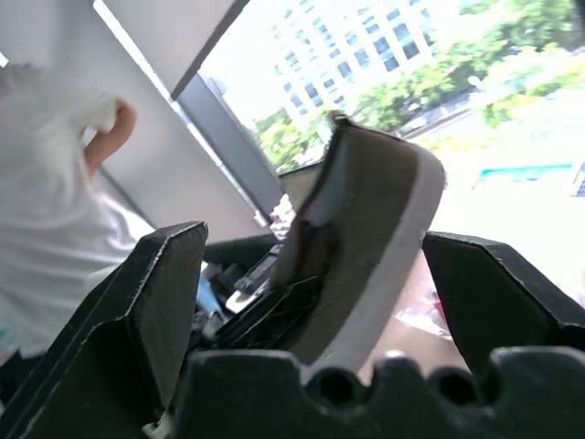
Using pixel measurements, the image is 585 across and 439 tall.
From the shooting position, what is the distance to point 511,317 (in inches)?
2.67

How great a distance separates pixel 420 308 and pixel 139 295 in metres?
0.45

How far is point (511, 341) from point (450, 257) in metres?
0.03

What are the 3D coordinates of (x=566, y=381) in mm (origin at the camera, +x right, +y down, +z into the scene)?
(36, 21, 46)

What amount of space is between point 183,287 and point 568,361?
0.235 ft

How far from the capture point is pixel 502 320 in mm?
70

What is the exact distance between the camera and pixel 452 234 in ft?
0.31

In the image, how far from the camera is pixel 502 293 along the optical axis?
0.229 feet

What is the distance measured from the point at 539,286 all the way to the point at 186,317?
74 millimetres

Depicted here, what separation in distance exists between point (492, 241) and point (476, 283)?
0.01m

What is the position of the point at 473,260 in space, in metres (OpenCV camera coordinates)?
(0.041, 0.009, 0.079)

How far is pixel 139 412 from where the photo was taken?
66 millimetres

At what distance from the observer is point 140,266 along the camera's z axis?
0.07 metres

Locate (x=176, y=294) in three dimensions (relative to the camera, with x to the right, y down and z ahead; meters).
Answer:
(-0.024, 0.017, 0.078)

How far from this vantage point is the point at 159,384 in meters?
0.07

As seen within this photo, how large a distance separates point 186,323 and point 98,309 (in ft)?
0.09

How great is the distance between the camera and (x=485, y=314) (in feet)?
0.25

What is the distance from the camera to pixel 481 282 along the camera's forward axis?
0.250ft
